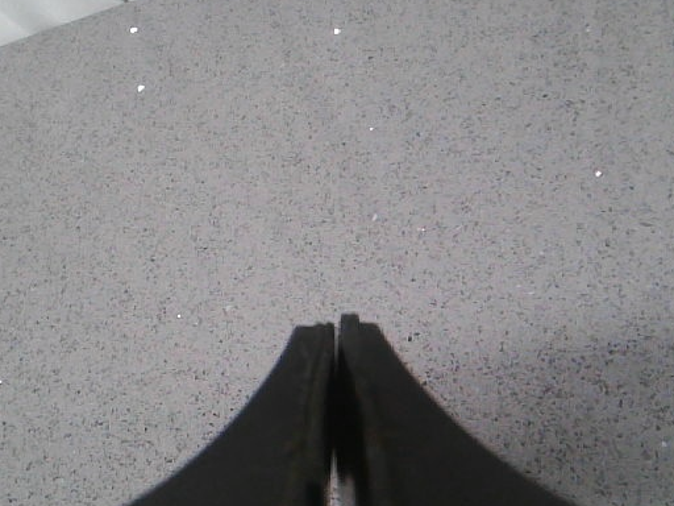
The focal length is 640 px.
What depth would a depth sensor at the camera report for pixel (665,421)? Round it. 33cm
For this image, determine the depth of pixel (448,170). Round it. 43cm
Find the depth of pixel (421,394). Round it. 9cm
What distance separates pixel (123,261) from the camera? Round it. 50cm
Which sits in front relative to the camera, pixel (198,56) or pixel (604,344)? pixel (604,344)
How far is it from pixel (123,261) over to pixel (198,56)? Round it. 20cm
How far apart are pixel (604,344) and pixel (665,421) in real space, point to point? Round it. 5cm
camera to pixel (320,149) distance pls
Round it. 48cm
